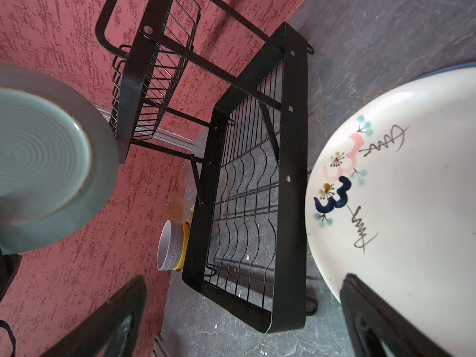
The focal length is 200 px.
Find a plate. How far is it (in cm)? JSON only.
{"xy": [39, 150], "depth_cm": 22.1}
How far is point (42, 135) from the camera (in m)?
0.22
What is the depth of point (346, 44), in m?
0.29
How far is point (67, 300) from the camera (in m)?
0.62
